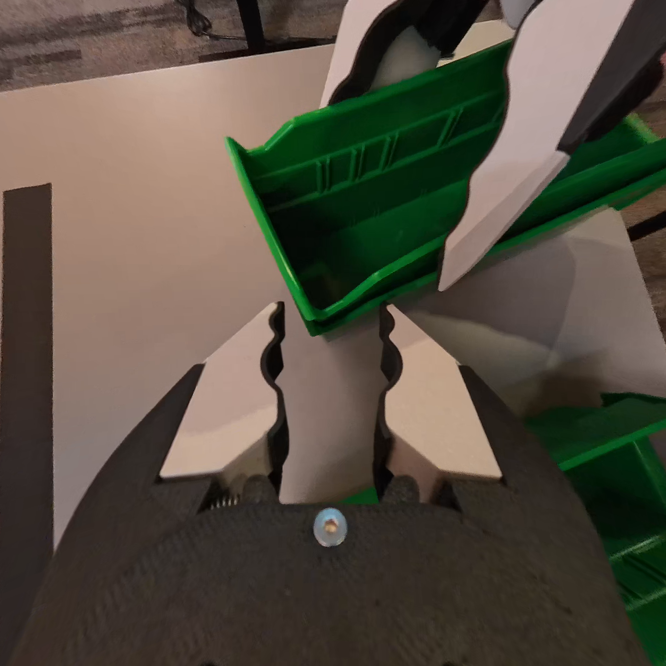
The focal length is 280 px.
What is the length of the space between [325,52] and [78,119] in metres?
0.273

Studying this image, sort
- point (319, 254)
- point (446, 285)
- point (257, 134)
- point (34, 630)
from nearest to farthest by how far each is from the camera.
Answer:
1. point (34, 630)
2. point (446, 285)
3. point (319, 254)
4. point (257, 134)

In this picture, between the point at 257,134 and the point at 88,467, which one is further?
the point at 257,134

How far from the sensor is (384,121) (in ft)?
0.518

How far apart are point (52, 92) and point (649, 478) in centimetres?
64.8

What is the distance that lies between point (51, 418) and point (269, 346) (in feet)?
0.934

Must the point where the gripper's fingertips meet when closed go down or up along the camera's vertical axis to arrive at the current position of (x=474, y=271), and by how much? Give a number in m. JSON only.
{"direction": "up", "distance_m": 0.044}

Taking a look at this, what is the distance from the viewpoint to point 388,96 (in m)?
0.143

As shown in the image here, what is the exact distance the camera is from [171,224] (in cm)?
27.9

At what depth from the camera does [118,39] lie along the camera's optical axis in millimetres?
1359

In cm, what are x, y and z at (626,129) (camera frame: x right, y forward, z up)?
(20.6, 19.6, 14.3)

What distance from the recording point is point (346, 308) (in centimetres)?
13.5

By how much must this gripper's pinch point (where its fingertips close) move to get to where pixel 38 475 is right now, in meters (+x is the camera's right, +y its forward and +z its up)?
(-0.257, 0.092, -0.140)

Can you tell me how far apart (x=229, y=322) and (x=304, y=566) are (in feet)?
0.802

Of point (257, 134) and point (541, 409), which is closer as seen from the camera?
point (541, 409)

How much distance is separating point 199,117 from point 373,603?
0.398 meters

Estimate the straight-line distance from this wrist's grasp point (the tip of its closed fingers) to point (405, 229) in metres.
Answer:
0.134

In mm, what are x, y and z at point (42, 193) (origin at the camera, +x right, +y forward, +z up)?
(-294, 283, 142)

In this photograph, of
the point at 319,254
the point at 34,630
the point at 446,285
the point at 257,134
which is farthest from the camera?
the point at 257,134

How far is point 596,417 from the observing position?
19.4cm

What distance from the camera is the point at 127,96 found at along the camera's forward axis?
30.0cm

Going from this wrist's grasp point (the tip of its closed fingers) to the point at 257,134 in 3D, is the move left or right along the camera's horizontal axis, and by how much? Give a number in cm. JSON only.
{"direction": "left", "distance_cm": 8.0}

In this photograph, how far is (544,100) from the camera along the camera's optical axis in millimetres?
85

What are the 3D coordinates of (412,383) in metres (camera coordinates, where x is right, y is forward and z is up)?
(0.024, 0.084, -0.015)

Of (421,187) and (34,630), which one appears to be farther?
(421,187)

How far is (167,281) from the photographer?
271mm
